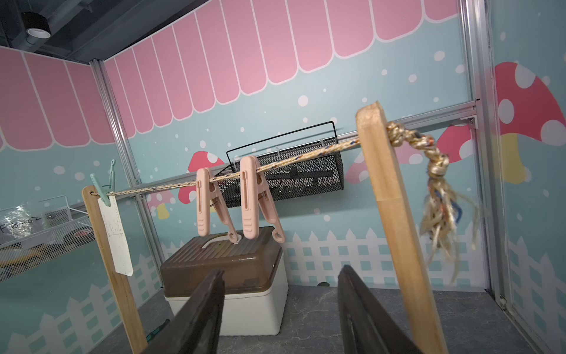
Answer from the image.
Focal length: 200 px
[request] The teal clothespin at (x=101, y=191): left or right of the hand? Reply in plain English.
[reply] Left, I think.
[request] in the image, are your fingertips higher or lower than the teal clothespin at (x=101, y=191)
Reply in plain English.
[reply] The fingertips are lower in the image.
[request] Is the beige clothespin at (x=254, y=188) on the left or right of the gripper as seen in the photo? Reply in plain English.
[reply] Easy: left.
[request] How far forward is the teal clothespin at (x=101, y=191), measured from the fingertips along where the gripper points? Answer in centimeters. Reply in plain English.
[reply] About 23.0cm, forward only.
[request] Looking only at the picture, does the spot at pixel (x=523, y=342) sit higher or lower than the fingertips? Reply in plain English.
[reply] In the picture, the spot at pixel (x=523, y=342) appears lower than the fingertips.
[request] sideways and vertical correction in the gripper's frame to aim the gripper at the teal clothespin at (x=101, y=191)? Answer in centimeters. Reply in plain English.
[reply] Move the gripper 31.3cm to the left and 9.5cm down.
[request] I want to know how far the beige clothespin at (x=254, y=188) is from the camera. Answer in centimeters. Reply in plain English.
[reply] That's 15.2cm.
